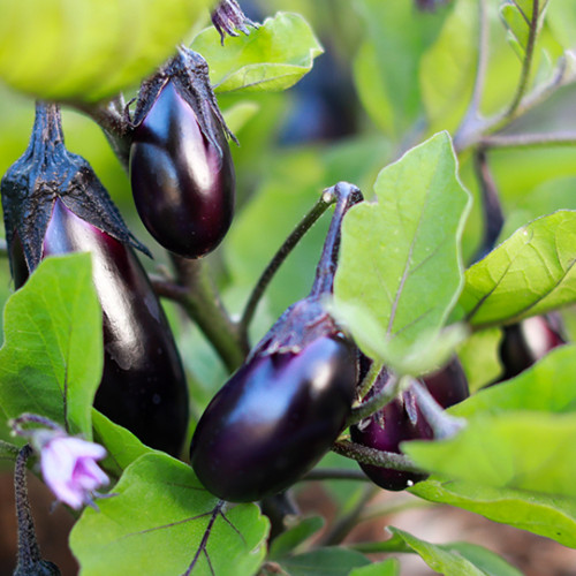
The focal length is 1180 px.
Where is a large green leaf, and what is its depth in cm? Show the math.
Location: (406, 248)
Endpoints: (387, 358), (436, 135)
Size in the image = √((436 - 387)² + (358 - 135)²) = 228 px
True size ≈ 7.3 cm
Distance = focal length · true size / size in the image = 1180 · 7.3 / 228 = 37.8 cm
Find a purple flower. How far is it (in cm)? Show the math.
Location: (63, 460)
Endpoints: (23, 414), (93, 505)
Size in the image = √((93 - 23)² + (505 - 414)²) = 115 px
True size ≈ 3.6 cm
Distance = focal length · true size / size in the image = 1180 · 3.6 / 115 = 36.9 cm
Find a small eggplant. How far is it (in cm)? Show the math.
Location: (282, 395)
Endpoints: (232, 499), (358, 190)
Size in the image = √((358 - 232)² + (499 - 190)²) = 334 px
True size ≈ 10.3 cm
Distance = focal length · true size / size in the image = 1180 · 10.3 / 334 = 36.4 cm
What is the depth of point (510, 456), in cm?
32.8
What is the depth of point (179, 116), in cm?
39.1
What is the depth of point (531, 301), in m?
0.464
